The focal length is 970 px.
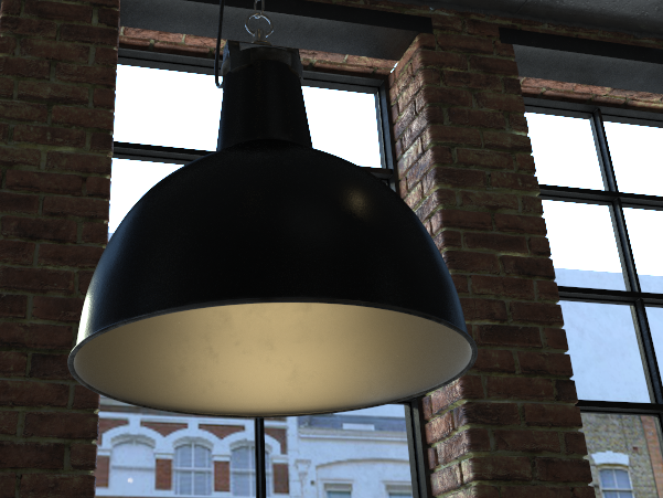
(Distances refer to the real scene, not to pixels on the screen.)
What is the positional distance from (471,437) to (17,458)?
1077 millimetres

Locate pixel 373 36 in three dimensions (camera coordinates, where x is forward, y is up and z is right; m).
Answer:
(2.92, 0.64, 0.13)

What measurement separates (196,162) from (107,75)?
4.54 feet

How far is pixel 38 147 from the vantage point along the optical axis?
238cm

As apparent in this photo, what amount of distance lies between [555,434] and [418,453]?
368 millimetres

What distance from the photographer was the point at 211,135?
2.88 m

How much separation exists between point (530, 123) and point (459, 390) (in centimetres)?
114

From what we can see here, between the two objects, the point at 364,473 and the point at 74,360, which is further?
the point at 364,473

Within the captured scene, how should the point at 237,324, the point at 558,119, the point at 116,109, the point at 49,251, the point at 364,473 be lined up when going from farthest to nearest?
1. the point at 558,119
2. the point at 116,109
3. the point at 364,473
4. the point at 49,251
5. the point at 237,324

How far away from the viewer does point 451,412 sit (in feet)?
8.39

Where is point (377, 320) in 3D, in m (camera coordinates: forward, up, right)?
(1.51, -0.11, 0.07)

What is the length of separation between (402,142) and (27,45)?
1.16m

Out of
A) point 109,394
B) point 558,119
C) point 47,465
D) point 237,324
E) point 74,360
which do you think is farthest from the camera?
point 558,119

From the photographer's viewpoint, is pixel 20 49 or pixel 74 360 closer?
pixel 74 360

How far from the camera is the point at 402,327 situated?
1477mm

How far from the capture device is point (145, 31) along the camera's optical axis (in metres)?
2.80

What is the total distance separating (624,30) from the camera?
10.4ft

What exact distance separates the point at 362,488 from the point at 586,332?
88cm

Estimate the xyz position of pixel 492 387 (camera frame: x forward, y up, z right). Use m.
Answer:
(2.52, -0.34, 0.40)

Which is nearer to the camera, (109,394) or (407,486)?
(109,394)

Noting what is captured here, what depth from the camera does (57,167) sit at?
236 centimetres

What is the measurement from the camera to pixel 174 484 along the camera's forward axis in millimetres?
2463

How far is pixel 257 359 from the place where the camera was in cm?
155
